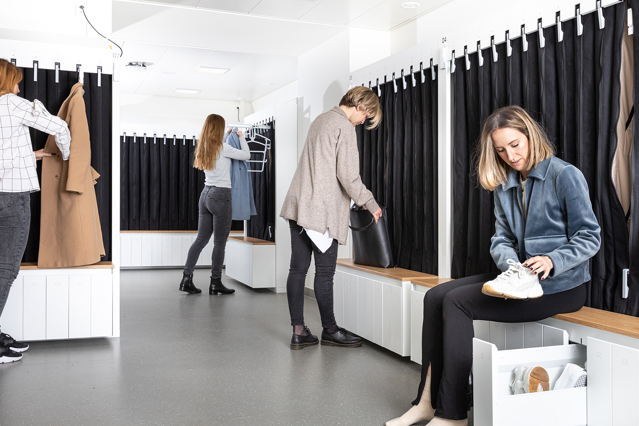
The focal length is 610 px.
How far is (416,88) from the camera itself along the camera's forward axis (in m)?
3.85

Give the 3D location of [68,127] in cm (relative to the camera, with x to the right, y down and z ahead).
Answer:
(-153, -52, 380)

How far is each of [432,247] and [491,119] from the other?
142 centimetres

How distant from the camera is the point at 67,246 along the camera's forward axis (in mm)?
3748

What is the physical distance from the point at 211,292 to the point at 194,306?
0.72 metres

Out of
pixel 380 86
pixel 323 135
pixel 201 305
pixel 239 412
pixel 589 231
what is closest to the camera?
pixel 589 231

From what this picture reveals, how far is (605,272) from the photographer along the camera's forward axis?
245 cm

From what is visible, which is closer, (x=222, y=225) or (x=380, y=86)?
(x=380, y=86)

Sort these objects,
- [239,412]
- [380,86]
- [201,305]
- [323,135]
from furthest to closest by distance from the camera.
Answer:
[201,305], [380,86], [323,135], [239,412]

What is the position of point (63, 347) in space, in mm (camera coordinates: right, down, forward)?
(-1573, 826, 3809)

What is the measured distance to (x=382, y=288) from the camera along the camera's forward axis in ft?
11.5

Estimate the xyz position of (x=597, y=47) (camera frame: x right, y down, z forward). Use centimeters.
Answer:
(117, -69, 252)

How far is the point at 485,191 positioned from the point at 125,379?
2047mm

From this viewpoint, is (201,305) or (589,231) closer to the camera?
(589,231)

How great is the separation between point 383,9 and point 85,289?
2.89 m

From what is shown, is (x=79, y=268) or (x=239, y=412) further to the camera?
(x=79, y=268)

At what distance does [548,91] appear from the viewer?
2782 millimetres

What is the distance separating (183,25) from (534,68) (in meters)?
3.22

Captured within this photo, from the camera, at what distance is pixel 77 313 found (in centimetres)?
379

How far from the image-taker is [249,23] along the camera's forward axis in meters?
5.04

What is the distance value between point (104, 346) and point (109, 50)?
191 centimetres

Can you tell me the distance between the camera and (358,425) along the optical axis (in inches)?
94.0

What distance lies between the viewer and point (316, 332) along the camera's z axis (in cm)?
422
